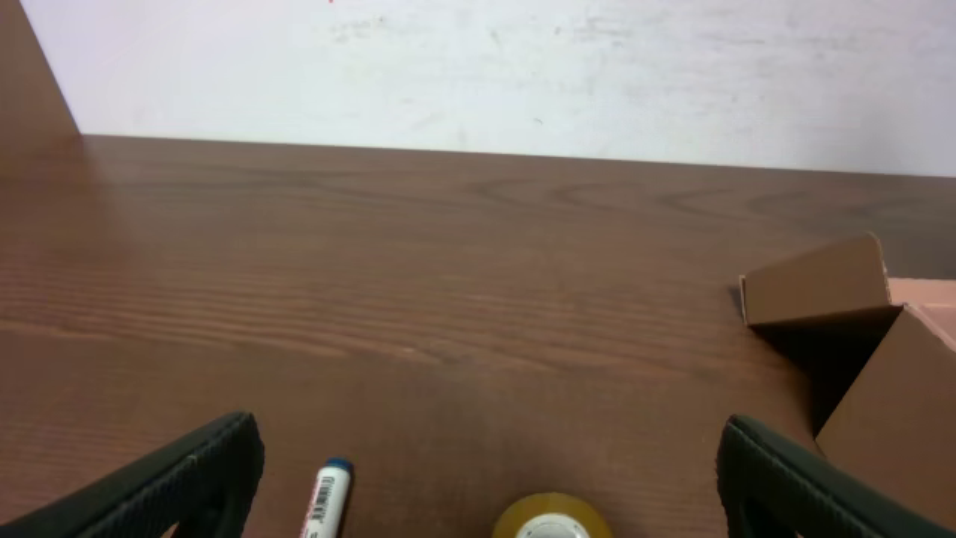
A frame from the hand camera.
Up or down, and how much, to bring the fingers in line with the marker at 323,501 in the wrist camera picture?
down 120mm
how far do I still have to push forward to be even with the marker at 323,501
81mm
Before grasping the marker at 323,501, should you move the gripper right?
no
